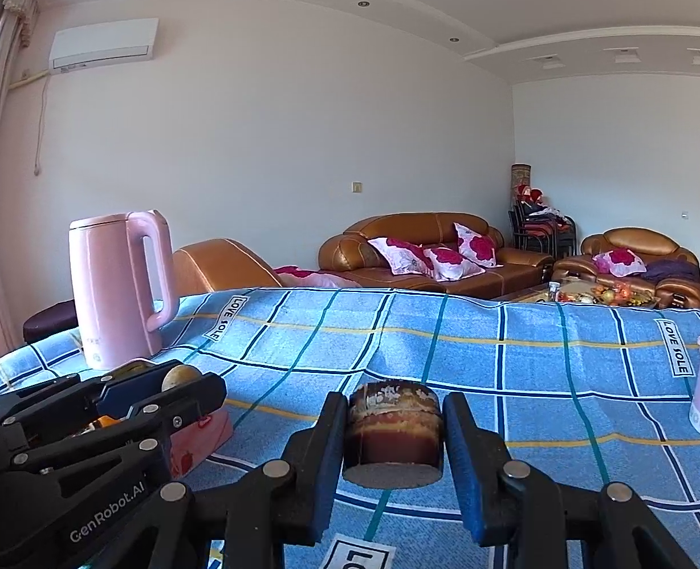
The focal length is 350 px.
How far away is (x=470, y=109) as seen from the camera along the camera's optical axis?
138.88 inches

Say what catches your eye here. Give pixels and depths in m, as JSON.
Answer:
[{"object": "sofa", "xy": [417, 255], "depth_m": 2.461}]

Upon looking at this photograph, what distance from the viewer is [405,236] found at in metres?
2.849

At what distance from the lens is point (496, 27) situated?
266.6 cm

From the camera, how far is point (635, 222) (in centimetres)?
289.1

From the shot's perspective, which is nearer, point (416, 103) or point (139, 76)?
point (139, 76)

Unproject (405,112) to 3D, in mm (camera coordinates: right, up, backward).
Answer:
(490, 1665, -3058)

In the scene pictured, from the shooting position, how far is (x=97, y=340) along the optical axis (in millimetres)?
404

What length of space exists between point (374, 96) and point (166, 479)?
3.283 m

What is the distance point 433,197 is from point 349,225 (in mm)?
1026

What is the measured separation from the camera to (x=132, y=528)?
51 mm

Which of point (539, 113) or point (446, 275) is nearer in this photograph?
point (446, 275)

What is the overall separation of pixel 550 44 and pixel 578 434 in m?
4.024

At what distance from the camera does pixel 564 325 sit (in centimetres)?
35.9

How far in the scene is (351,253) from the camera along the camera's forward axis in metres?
2.537

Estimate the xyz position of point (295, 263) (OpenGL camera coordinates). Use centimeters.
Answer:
(-42.0, 16.2, -268.1)

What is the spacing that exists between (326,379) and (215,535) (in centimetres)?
30.4

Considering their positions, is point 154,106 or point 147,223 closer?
point 147,223
